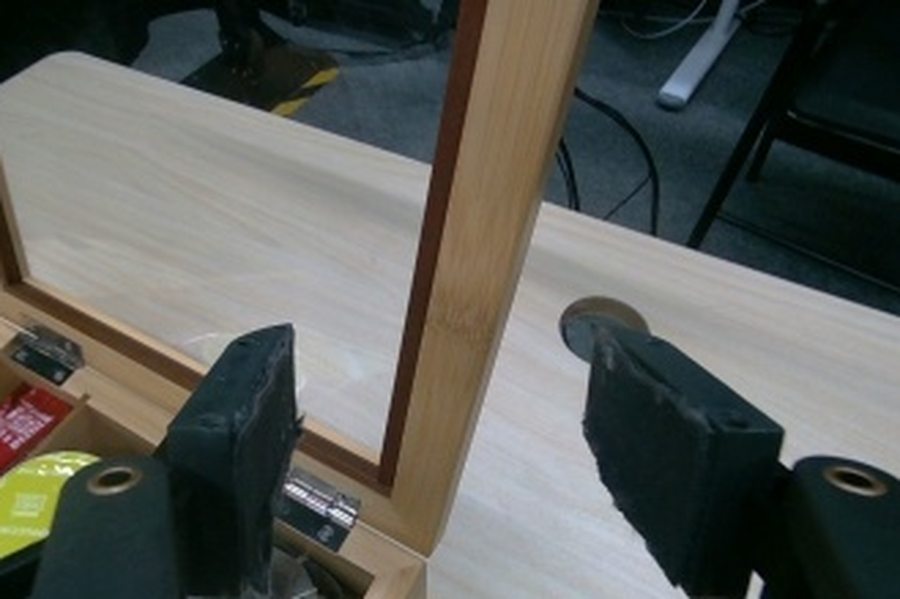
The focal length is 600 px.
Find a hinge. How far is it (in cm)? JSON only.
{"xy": [321, 501], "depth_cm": 20.7}
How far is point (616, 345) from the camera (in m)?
0.090
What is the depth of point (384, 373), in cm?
18.6
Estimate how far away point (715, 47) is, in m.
1.568
